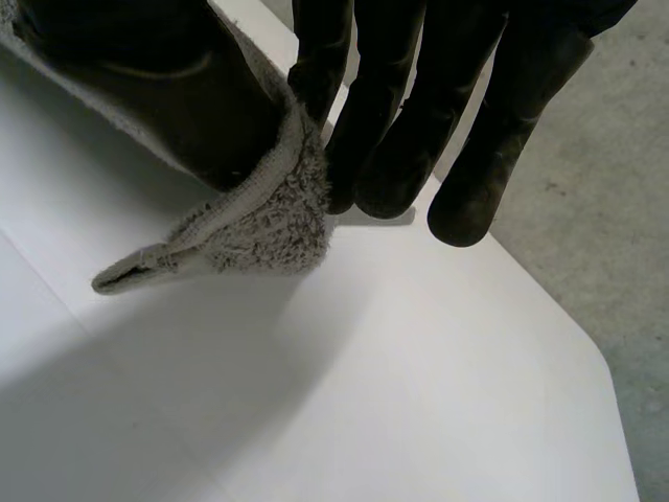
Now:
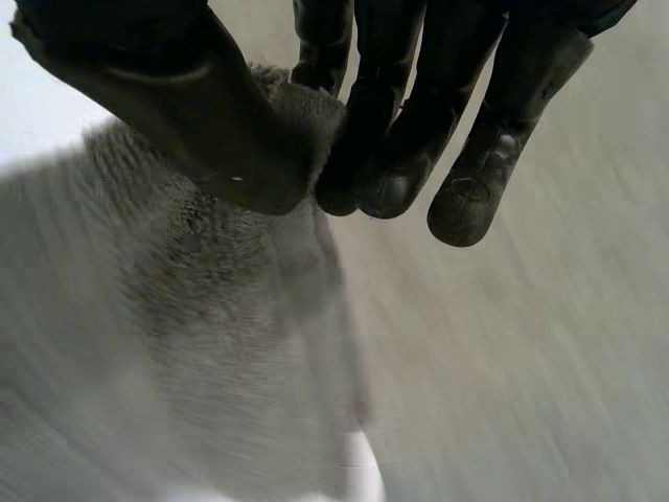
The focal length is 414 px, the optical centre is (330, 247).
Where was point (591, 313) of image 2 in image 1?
out of view
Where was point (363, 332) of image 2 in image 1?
[542, 217]
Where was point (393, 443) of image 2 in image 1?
[605, 319]
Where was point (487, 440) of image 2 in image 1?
out of view
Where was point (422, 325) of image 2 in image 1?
[608, 190]
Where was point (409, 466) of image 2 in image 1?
[629, 338]
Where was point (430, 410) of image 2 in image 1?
[640, 275]
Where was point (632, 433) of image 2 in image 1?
out of view
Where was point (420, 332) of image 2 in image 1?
[607, 198]
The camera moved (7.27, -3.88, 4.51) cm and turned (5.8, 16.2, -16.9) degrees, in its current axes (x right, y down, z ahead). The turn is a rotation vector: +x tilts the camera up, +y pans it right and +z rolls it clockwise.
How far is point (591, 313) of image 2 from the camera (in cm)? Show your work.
Same point in image 1: out of view, so can't triangulate
Estimated depth ≈ 51.6 cm
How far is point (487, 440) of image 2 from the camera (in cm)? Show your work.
Same point in image 1: out of view, so can't triangulate
Estimated depth ≈ 57.0 cm
